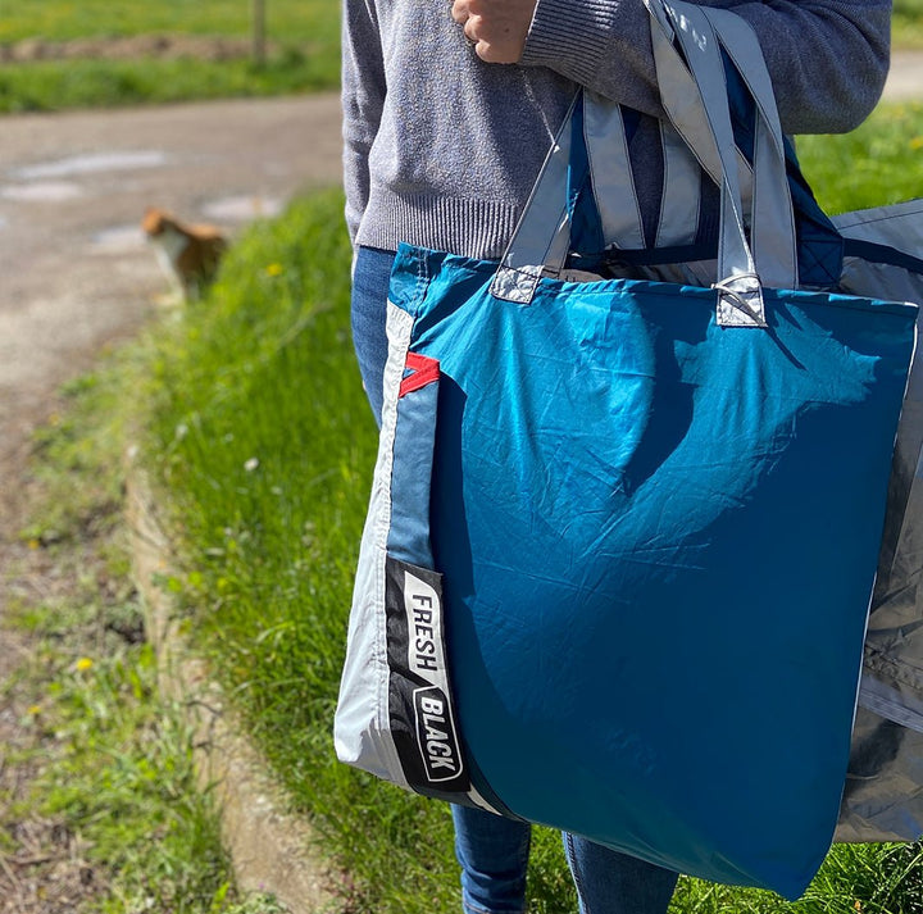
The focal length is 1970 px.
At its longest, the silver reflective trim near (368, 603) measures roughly 1.1 ft.
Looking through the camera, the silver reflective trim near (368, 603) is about 4.7 ft away.
